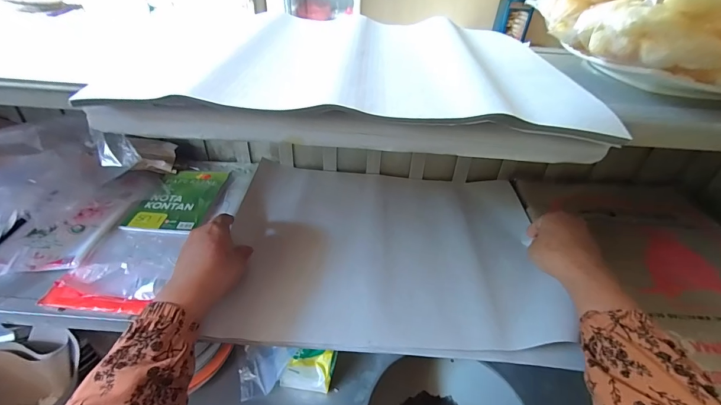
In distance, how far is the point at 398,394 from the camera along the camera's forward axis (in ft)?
2.92

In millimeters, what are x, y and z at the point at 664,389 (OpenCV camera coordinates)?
(234, 144, 267)

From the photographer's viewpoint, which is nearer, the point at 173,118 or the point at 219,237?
the point at 173,118

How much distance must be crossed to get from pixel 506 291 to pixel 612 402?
15.6cm

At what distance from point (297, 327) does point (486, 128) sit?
28.0cm

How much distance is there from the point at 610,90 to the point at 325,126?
0.38m

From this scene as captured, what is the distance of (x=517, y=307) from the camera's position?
0.40 metres

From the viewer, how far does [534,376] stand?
77.8cm

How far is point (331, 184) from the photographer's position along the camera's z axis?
23.79 inches

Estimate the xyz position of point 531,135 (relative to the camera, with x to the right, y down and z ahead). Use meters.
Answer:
(0.136, -0.054, 0.274)

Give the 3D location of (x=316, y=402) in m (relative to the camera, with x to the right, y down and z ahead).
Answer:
(-0.094, 0.421, 0.727)

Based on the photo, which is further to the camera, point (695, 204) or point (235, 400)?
point (235, 400)

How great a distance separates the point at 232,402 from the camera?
71.4 cm

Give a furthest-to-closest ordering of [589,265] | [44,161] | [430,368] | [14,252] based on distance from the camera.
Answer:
1. [430,368]
2. [44,161]
3. [14,252]
4. [589,265]

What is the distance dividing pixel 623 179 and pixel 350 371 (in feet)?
2.19

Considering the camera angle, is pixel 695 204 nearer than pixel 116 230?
No

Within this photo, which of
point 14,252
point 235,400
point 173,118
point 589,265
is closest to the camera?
point 173,118

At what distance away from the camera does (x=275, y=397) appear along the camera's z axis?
0.74 metres

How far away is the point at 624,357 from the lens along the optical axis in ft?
0.97

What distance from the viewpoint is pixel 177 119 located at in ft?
0.94

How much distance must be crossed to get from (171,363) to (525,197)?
552 millimetres

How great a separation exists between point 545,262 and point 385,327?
20.2cm

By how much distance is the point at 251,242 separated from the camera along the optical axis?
478 millimetres
